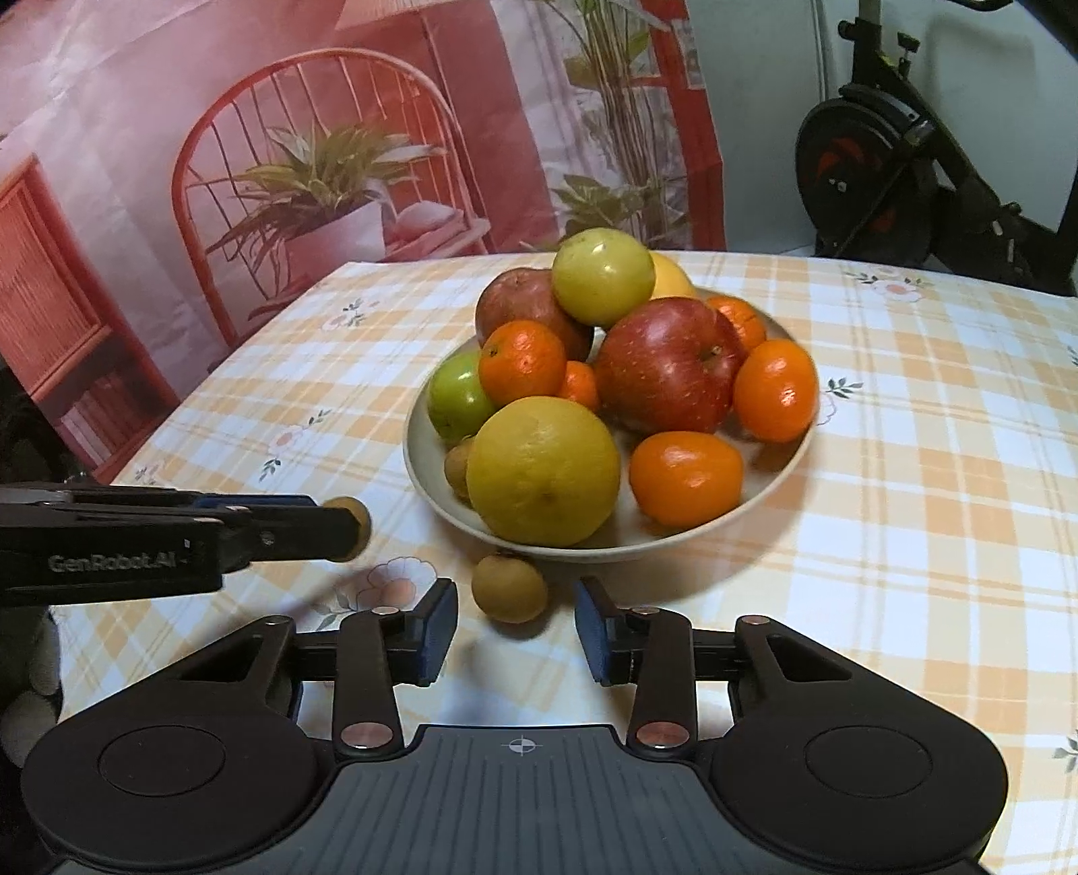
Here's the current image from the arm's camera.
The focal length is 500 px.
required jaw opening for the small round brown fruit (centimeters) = 2.7
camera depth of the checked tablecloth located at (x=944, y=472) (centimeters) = 16.1
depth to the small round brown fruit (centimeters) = 16.7
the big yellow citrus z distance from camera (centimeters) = 16.3
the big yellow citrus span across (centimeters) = 5.5
